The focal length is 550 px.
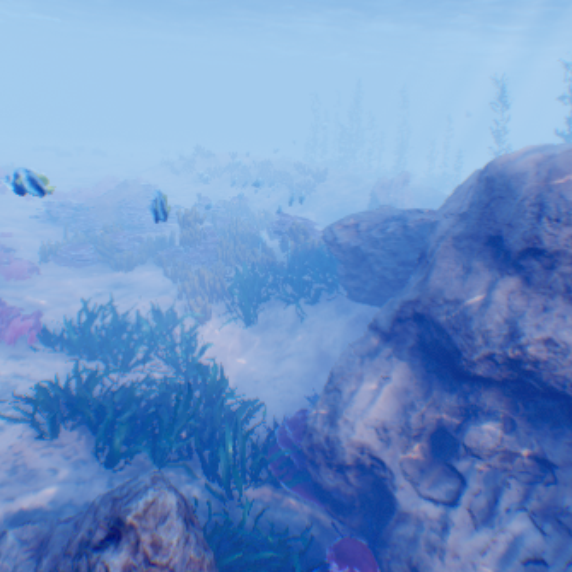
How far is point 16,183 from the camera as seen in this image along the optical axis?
22.1 ft

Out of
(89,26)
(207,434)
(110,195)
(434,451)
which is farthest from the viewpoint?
(89,26)

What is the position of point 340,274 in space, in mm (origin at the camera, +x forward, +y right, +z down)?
(13785, 1287, -391)

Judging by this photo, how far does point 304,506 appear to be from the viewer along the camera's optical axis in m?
9.07

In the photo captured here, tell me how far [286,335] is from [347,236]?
3.05 meters

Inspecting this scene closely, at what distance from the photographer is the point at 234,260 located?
57.6ft

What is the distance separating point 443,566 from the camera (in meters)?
7.28

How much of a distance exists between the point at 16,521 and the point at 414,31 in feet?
161

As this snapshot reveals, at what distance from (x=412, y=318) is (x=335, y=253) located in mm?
4352

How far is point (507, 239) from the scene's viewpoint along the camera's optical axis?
7.45 metres

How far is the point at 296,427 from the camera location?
30.6 feet

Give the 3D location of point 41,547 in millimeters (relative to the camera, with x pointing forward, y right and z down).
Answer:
(6222, -2703, 2804)

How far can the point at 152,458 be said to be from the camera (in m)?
8.36

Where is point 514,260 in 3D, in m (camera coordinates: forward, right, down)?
(7.44, 2.93, -0.40)

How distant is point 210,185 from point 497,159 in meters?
28.2

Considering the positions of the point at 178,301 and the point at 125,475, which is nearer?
the point at 125,475

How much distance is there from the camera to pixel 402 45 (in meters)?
56.4

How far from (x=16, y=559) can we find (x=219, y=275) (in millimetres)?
10032

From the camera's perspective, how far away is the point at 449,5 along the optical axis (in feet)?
114

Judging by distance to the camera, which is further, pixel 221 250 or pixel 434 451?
pixel 221 250

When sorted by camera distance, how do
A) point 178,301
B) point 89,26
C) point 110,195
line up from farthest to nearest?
point 89,26
point 110,195
point 178,301

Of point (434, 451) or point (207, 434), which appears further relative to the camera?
point (207, 434)

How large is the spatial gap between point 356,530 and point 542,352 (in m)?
3.85
